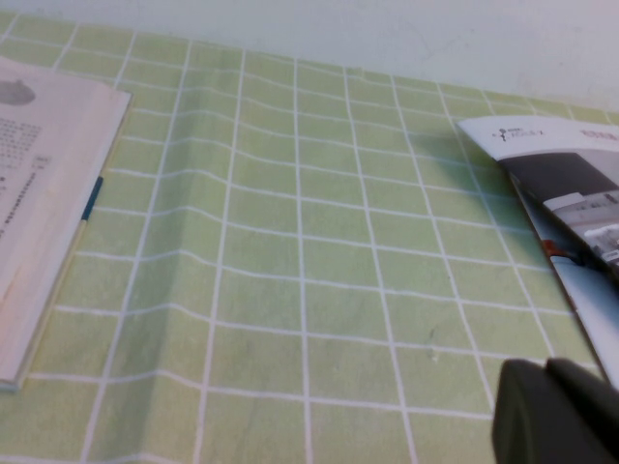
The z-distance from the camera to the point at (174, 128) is 44.7 centimeters.
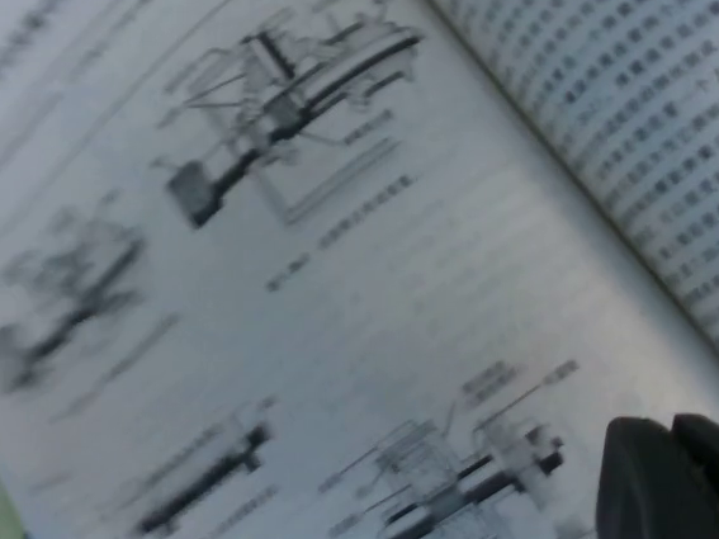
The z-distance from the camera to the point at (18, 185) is 24.6 centimeters.
